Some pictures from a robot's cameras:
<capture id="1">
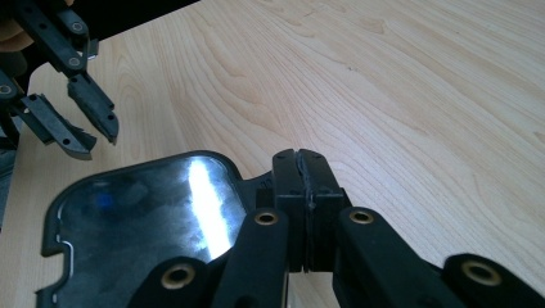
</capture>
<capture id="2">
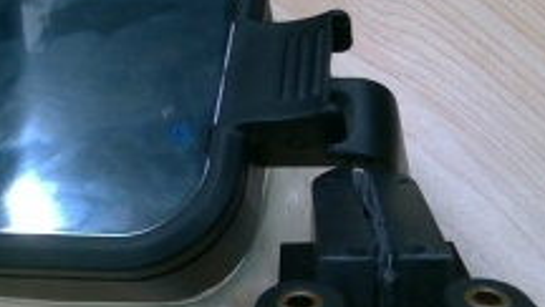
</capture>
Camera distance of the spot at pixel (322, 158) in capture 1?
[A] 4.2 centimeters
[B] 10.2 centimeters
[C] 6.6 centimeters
B

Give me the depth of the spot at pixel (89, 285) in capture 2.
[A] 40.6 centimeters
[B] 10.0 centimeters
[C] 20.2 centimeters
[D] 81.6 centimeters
B

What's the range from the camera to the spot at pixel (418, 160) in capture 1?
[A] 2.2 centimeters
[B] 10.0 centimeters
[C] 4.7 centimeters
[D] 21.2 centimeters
D

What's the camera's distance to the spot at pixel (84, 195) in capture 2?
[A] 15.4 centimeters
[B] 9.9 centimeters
B

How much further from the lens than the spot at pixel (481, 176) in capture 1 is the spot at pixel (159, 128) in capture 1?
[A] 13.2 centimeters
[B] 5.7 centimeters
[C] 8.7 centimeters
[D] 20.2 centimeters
C

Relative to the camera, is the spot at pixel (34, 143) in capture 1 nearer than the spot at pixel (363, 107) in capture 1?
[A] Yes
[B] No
B

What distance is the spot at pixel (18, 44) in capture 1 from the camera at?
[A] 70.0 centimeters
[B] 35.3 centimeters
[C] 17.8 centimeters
C

